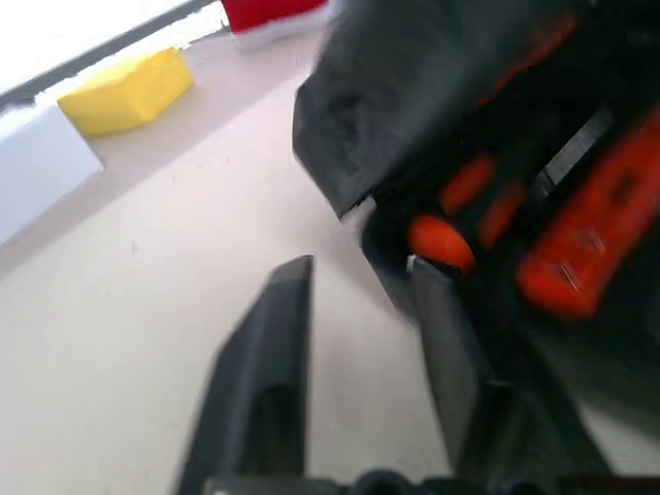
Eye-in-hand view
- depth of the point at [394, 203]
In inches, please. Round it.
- 5 in
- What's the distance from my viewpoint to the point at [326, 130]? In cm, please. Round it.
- 11 cm
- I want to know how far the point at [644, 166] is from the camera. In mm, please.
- 127 mm
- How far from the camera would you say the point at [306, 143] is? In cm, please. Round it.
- 11 cm
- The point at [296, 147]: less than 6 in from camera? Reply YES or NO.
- YES
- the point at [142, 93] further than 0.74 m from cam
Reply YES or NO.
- NO
